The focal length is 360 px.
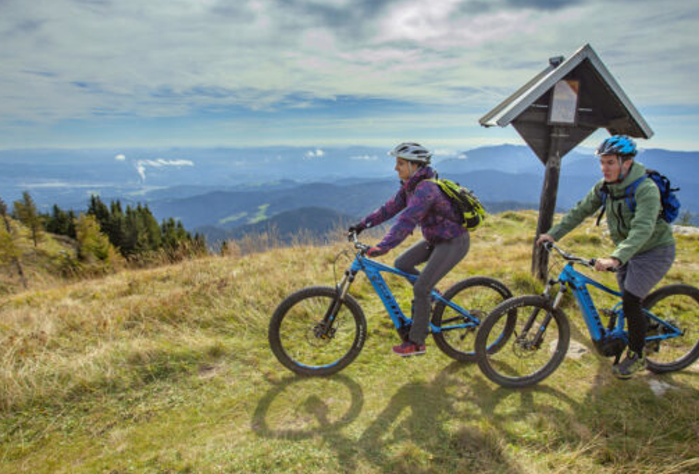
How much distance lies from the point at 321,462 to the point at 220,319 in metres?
3.52

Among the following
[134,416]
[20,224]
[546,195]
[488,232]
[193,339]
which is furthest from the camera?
[20,224]

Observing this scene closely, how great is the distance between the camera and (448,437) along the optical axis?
3767mm

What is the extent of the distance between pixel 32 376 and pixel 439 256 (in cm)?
516

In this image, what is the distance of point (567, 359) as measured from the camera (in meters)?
5.07

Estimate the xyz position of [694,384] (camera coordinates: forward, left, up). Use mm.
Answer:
(4355, -4440, -1895)

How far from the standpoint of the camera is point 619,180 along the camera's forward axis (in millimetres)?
4026

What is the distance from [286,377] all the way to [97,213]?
259 feet

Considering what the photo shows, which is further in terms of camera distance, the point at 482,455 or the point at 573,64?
the point at 573,64

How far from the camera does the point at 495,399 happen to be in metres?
4.33

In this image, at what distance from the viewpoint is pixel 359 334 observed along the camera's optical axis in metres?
4.91

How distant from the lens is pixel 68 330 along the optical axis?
618 cm

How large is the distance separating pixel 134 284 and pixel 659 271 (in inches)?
413

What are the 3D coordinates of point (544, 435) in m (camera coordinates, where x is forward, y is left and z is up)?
(3.68, -2.05, -2.08)

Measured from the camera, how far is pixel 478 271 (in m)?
8.31

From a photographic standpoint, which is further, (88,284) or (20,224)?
(20,224)

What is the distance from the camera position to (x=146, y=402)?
4.56 meters

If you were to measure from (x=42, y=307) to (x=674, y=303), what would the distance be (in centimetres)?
1237

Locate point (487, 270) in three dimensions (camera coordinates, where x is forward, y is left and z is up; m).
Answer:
(8.23, -3.23, -0.77)

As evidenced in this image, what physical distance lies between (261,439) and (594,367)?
442 cm

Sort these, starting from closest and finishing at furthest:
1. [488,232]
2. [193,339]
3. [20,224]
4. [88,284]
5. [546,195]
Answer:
[193,339]
[546,195]
[88,284]
[488,232]
[20,224]

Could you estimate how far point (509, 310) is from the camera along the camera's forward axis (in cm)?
436

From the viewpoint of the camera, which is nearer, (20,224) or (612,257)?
(612,257)
